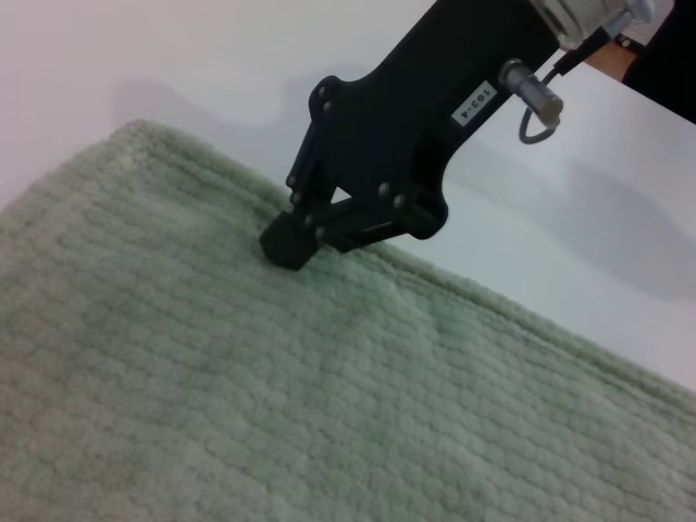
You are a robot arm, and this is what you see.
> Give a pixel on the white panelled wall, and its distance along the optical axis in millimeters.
I can't tell, because I don't see any white panelled wall.
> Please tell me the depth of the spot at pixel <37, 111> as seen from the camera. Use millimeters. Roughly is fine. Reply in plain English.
From where the picture was taken, the spot at pixel <37, 111> is about 322 mm away.
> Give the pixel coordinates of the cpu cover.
I don't see the cpu cover anywhere in the frame.
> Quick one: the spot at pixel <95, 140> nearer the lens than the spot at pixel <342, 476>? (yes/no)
no
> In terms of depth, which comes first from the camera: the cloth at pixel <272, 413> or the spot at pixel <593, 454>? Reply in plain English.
Of the cloth at pixel <272, 413> and the spot at pixel <593, 454>, the shallower in depth is the cloth at pixel <272, 413>.
